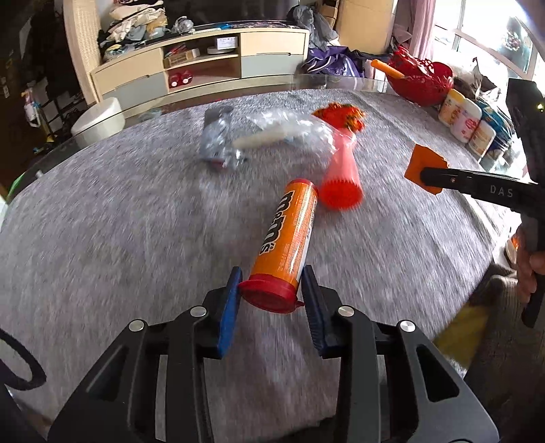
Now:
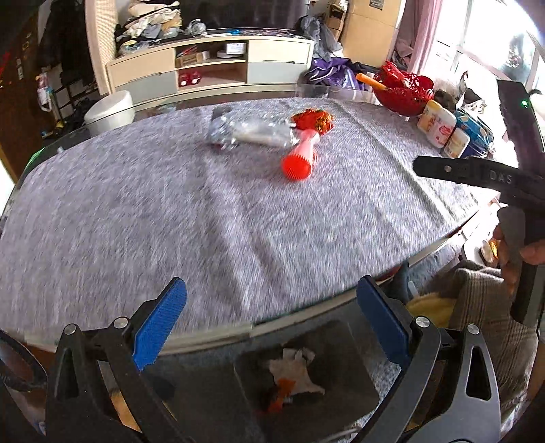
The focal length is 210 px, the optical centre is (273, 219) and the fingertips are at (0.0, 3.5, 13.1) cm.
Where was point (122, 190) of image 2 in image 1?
[95, 237]
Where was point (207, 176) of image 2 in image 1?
[206, 213]
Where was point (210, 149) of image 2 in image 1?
[206, 168]
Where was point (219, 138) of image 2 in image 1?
[218, 151]
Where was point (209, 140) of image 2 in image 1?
[204, 154]
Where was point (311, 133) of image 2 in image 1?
[346, 137]
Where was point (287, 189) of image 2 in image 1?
[325, 225]
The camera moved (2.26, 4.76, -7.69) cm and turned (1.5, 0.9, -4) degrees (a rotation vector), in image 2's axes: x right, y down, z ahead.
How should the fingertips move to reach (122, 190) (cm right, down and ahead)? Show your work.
Match in image 1: (95, 237)
Lens distortion: too large to triangulate
Estimated depth ≈ 22.2 cm
Right of the camera ≈ -19.7 cm
Down from the camera ≈ -3.8 cm
From the fingertips = (right, down, depth) - fingertips = (-19.7, -3.8, 22.2) - (0.0, 3.5, 13.1) = (-19.7, -7.3, 9.1) cm
Would closing now pinch that exact spot? no
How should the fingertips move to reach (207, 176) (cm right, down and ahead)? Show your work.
Match in image 1: (206, 213)
Lens distortion: small
Without the rotation = (206, 213) rotated by (-1.5, -0.9, 4) degrees = (203, 214)
Shift in y = 214 - 176 = 38 px
Pixels from centre = 214 - 219 = -5 px
Depth = (focal length · move down - pixels from centre · move ahead) / shift = (210 · 4.76 - (-5) · (-7.69)) / 38 = (999.6 - 38.45) / 38 = 961.15 / 38 = 25.3 cm
Right of the camera ≈ -8.3 cm
Down from the camera ≈ -5.4 cm
From the fingertips = (right, down, depth) - fingertips = (-8.3, -5.4, 25.3) - (0.0, 3.5, 13.1) = (-8.3, -8.9, 12.2) cm
Would closing now pinch that exact spot? no
